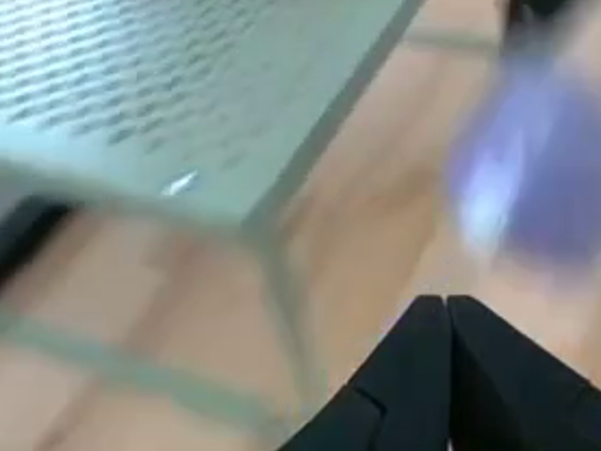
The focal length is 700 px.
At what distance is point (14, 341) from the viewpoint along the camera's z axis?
0.410 meters

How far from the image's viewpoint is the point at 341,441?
0.207 ft

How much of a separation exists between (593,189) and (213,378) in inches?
10.16

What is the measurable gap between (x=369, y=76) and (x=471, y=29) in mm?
294

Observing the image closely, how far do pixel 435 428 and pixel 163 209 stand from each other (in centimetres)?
17.2

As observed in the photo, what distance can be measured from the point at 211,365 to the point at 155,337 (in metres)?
0.040

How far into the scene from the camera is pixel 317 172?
0.450 m

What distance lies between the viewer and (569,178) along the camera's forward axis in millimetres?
141

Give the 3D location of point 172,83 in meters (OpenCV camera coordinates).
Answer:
(-0.047, -0.054, 0.272)

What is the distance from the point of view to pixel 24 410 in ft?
1.232

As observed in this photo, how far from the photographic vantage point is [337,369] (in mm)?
349

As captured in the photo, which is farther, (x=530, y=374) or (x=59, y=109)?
(x=59, y=109)

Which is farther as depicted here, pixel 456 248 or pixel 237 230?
pixel 456 248

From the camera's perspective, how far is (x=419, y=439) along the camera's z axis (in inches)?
2.47

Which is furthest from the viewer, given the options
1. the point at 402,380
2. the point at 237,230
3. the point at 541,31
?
the point at 237,230

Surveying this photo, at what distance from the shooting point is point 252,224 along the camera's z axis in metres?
0.214

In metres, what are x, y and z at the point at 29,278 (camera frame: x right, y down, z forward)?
(-0.160, 0.031, 0.441)

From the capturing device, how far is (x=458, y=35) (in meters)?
0.517

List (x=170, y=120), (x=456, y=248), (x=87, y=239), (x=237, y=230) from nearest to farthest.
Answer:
(x=237, y=230) → (x=170, y=120) → (x=456, y=248) → (x=87, y=239)

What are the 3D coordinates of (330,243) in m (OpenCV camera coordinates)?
(0.019, 0.010, 0.407)

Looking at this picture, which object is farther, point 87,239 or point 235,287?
point 87,239

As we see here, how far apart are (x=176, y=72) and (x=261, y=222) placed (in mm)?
89

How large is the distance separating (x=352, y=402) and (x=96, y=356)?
34.1 cm
